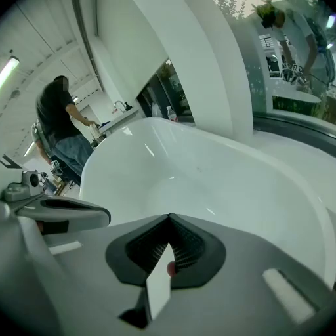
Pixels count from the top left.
quick q: pixel (114, 170) farther from cam than pixel (184, 145)? Write 1 for yes and 0 for no.

1

Need the farther of pixel (249, 167) and pixel (95, 93) from the camera.

Pixel (95, 93).

Estimate how far from the lens pixel (113, 173) is.

Approx. 30.7 inches.

How far is pixel (162, 155) from me, looking through this camera?

Approx. 33.9 inches.

How far does pixel (184, 145) sit from pixel (125, 86)?

Approx. 71.7 inches.

How far is pixel (114, 170) from pixel (162, 155)?

Approx. 17.1 inches.

